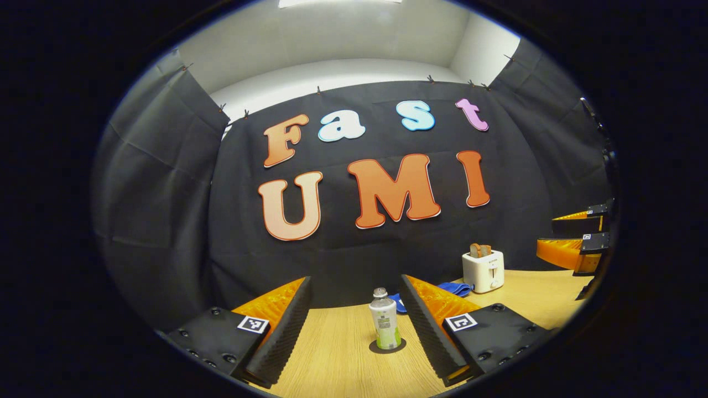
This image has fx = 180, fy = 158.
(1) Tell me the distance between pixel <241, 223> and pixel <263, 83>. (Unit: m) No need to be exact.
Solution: ~1.44 metres
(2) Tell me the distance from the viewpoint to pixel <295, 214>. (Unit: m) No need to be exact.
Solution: ~0.69 metres
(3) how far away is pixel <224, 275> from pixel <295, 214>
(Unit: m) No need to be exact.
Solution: ~0.53 metres
